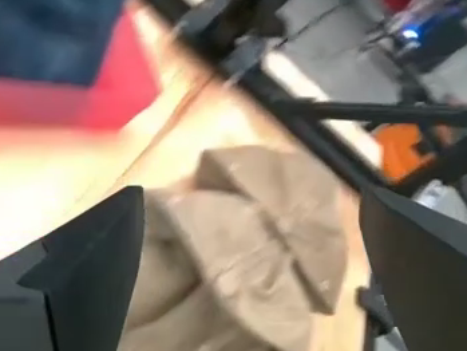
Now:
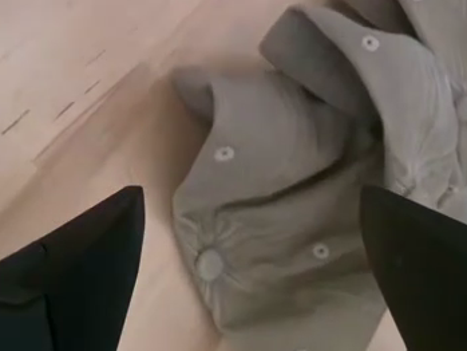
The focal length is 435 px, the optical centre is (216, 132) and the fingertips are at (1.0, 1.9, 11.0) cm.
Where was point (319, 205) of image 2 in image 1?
[192, 316]
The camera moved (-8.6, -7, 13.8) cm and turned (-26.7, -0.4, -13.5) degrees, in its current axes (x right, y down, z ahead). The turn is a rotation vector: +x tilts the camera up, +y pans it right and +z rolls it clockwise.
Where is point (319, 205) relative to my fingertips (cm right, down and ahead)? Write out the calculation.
Same point in image 1: (192, 316)
Lens distortion: small
Corrected for the turn = (192, 316) rotated by (26.7, 0.4, 13.5) degrees = (181, 96)
Shift in x = 181 − 319 = -138 px
Pixels from centre = 181 − 216 = -35 px
Depth = (focal length × move right − pixels from centre × move ahead) / shift = (435 × (-8.6) − (-35) × 13.8) / (-138) = (-3741 − (-483)) / (-138) = -3258 / (-138) = 23.6 cm
Right of the camera = (x − centre x) × depth / focal length = (319 − 216) × 23.6 / 435 = 5.6 cm
Down from the camera = (y − centre y) × depth / focal length = (205 − 132) × 23.6 / 435 = 4.0 cm
Offset = (right, down, depth) − fingertips = (5.6, 4.0, 23.6) − (1.0, 1.9, 11.0) = (4.6, 2.1, 12.6) cm
Between the fingers? no
